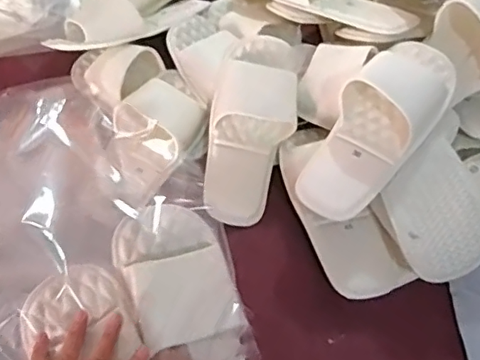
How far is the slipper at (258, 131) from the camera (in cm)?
66.1
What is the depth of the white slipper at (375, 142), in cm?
59.0
